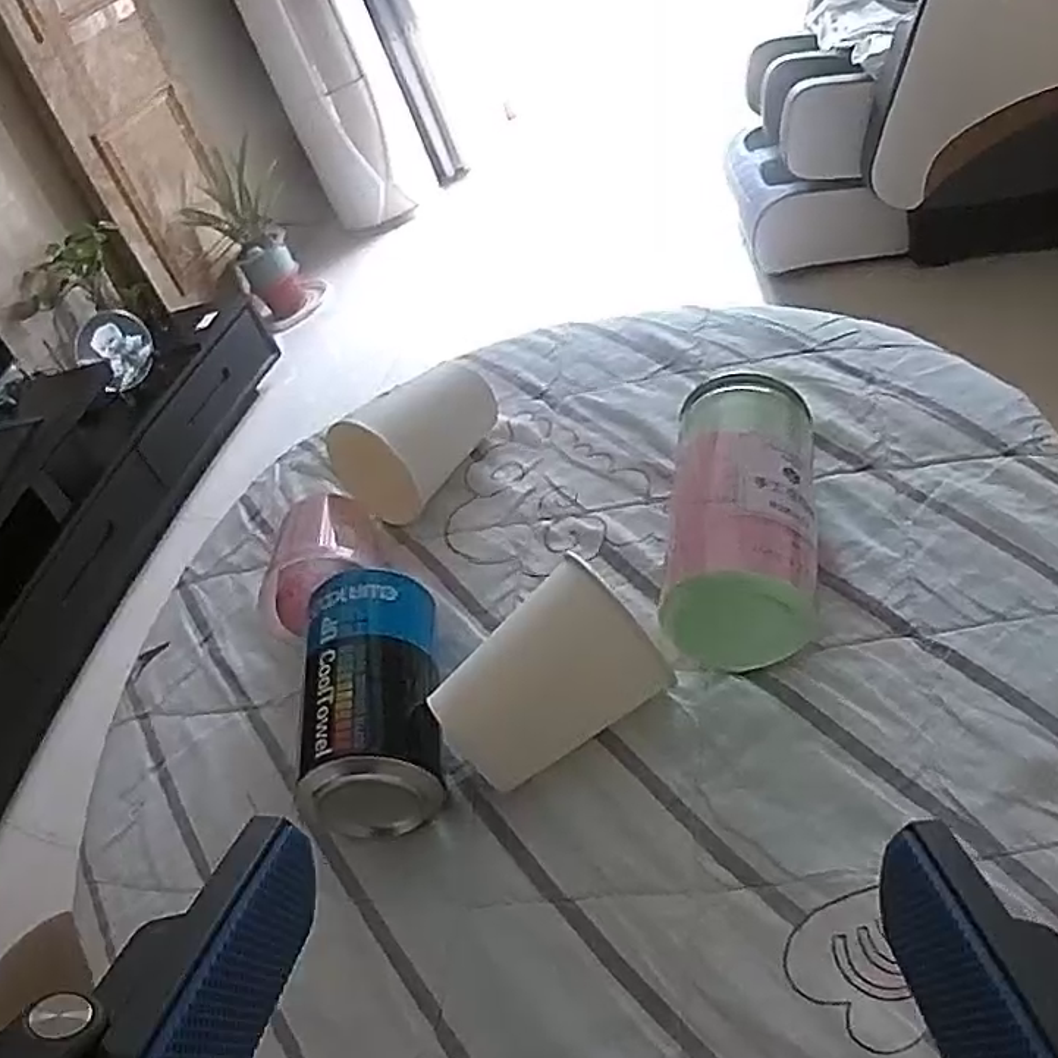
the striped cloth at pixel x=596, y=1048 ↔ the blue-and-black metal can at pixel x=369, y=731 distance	15.3 cm
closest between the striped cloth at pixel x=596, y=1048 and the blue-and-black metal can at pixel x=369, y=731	The striped cloth
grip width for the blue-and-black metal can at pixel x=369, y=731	5.3 cm
